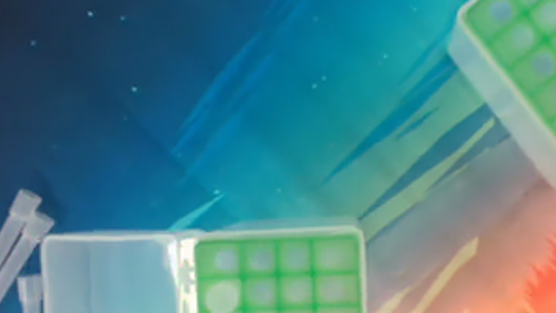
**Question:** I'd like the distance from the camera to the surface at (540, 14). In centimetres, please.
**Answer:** 41.2 cm.

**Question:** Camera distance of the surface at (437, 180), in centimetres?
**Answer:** 55.0 cm.

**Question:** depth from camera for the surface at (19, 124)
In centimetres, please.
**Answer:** 58.0 cm.

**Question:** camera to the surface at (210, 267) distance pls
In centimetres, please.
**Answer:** 42.9 cm.

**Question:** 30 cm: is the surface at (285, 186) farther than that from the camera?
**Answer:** Yes.

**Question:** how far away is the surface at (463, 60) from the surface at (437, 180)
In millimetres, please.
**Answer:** 80 mm.

